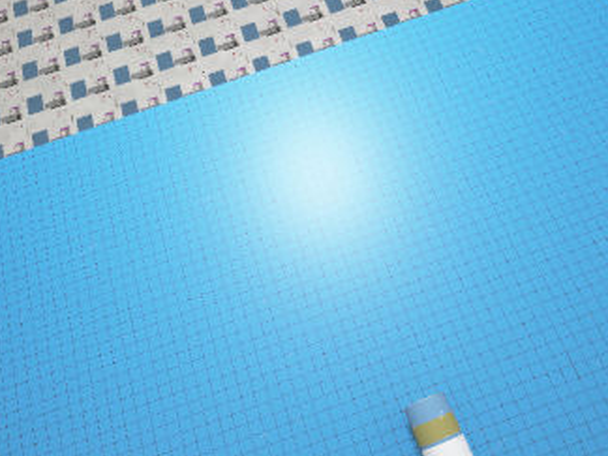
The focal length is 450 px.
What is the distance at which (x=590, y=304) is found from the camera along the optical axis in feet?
0.873

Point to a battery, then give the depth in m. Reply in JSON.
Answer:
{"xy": [441, 443], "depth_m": 0.225}

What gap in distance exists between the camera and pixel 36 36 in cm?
191.6

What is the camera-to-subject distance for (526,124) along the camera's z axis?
330mm

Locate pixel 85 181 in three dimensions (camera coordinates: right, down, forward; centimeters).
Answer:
(-16.3, -3.0, 37.8)

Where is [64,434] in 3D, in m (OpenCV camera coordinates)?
(-0.151, 0.137, 0.294)

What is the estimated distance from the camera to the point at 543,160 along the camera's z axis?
316mm

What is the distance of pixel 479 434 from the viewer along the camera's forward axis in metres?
0.246

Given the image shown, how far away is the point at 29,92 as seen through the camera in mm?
1802

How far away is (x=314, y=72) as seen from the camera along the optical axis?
0.385 meters

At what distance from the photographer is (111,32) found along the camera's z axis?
1860 millimetres
